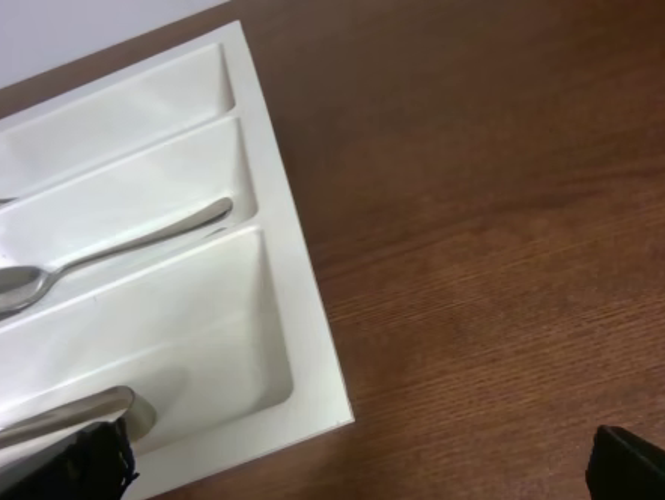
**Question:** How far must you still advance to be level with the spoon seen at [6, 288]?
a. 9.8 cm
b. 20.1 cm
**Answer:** b

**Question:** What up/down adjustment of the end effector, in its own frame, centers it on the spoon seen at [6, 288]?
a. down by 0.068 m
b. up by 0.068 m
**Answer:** a

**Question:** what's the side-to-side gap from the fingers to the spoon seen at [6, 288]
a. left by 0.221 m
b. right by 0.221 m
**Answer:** a

